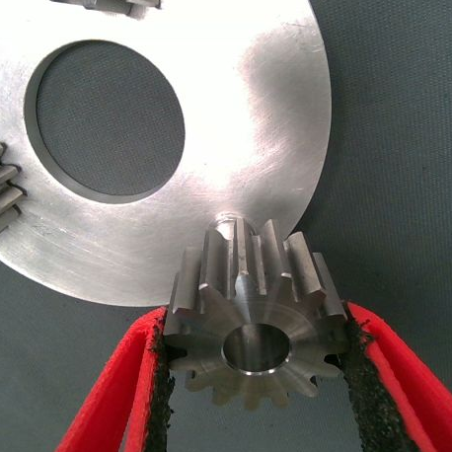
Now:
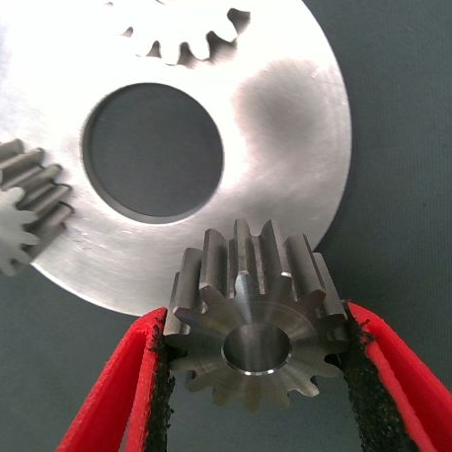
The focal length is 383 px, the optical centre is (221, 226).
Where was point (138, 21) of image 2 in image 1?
out of view
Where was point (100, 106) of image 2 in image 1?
[41, 72]
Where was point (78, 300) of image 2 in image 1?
[46, 290]
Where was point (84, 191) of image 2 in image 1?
[35, 171]
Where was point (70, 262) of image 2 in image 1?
[31, 249]
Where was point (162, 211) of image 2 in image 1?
[123, 189]
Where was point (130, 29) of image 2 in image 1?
out of view
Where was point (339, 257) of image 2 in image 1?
[328, 232]
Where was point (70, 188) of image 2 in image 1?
[19, 167]
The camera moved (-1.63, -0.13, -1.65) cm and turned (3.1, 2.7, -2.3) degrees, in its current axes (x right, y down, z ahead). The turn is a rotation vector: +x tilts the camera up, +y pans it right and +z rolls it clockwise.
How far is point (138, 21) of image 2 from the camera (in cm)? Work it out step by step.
In image 1: out of view, so can't triangulate
Depth by eye ≈ 9.2 cm
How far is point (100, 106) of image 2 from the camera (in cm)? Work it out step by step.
In image 1: (41, 72)
Lens distortion: small
Without the rotation = (41, 72) rotated by (-3.1, -2.7, 2.3) degrees = (28, 85)
Shift in x = 28 - 100 = -72 px
Pixels from centre = 28 - 221 = -193 px
Depth = (focal length · move right - pixels from centre · move ahead) / shift = (383 · (-1.63) - (-193) · (-1.65)) / (-72) = (-624.29 - 318.45) / (-72) = -942.74 / (-72) = 13.1 cm
